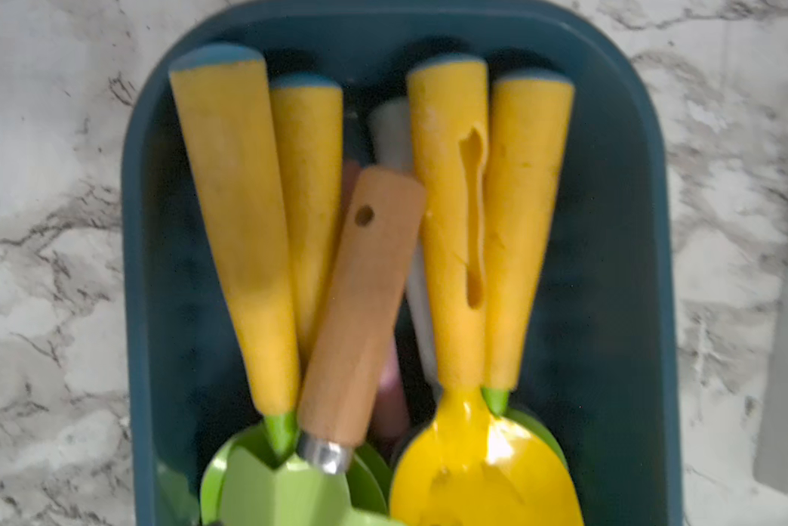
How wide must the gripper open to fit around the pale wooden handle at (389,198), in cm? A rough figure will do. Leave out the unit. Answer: 2
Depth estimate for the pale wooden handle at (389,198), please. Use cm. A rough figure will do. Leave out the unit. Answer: 16
